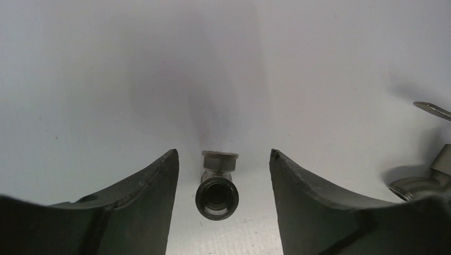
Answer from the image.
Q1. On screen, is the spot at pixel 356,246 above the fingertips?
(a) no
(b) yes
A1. a

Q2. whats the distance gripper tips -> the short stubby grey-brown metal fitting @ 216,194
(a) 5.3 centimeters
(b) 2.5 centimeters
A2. b

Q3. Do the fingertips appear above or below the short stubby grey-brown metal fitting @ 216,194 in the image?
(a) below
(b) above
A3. b

